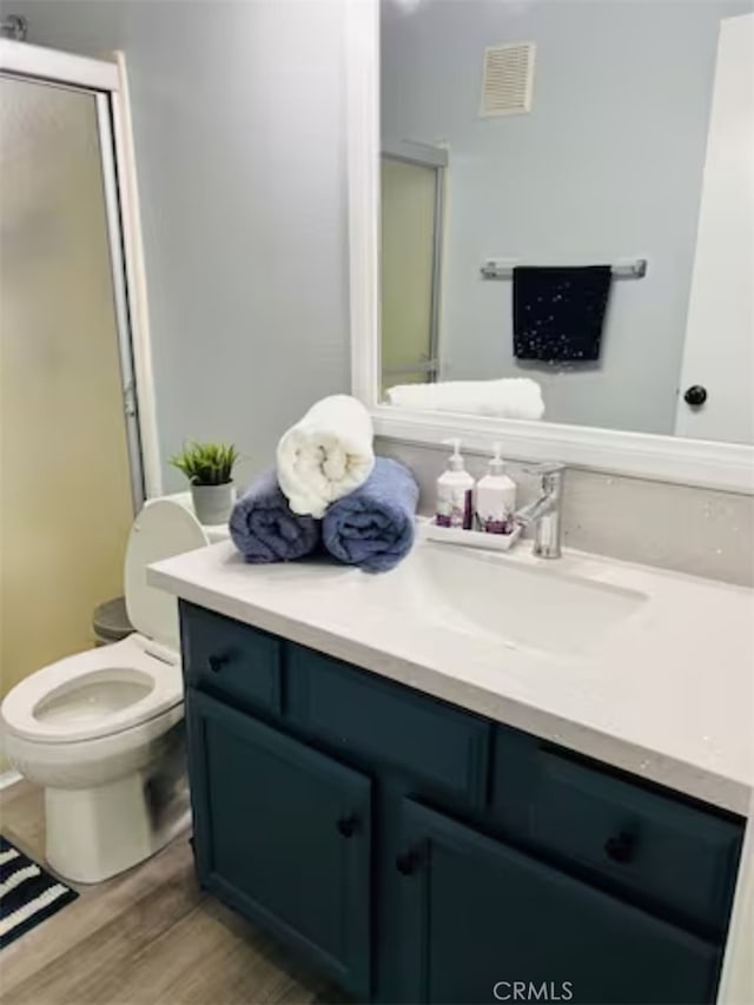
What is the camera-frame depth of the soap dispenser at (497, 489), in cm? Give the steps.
Opposite edges: (496, 445), (496, 534)
Physical span parallel to the image plane ~ 17.4 cm
Span in the image = 534 - 445 = 89 px
Focal length ~ 770 px
Distance = focal length * physical span / span in the image = 770 * 17.4 / 89 = 150.5 cm
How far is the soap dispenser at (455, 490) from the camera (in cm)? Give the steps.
Opposite edges: (458, 440), (451, 528)
Physical span parallel to the image plane ~ 17.5 cm
Span in the image = sqrt((458 - 451)**2 + (528 - 440)**2) = 88 px
Distance = focal length * physical span / span in the image = 770 * 17.5 / 88 = 153.1 cm
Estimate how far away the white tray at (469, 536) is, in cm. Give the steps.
Opposite edges: (419, 532), (519, 539)
Physical span parallel to the image plane ~ 19.5 cm
Span in the image = sqrt((519 - 419)**2 + (539 - 532)**2) = 100 px
Distance = focal length * physical span / span in the image = 770 * 19.5 / 100 = 150.2 cm
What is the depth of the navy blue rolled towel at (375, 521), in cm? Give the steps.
Opposite edges: (378, 456), (378, 573)
Physical span parallel to the image plane ~ 21.1 cm
Span in the image = 573 - 456 = 117 px
Distance = focal length * physical span / span in the image = 770 * 21.1 / 117 = 138.9 cm
